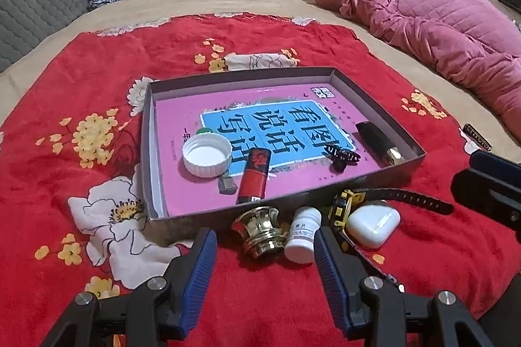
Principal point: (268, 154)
- Relative to the camera, what is the 3D location of the small white bottle? Give three values in centimeters along the axes x forward, y left, z up.
= (20.0, -3.0, -5.4)
- Determine the 3D coordinates of the black hair clip in the camera frame, defined as x forward, y left, z up, and express them in centimeters.
= (27.4, -8.2, 1.1)
- How many centimeters is the gold knob from the camera along each axis? The axes are x forward, y left, z up; give signed x, y, z.
= (19.3, 0.5, -5.0)
- Can you work out the 3D position of the red tube relative to the camera? Please use x forward, y left, z up and give the numbers in centimeters.
= (24.4, 1.2, -0.8)
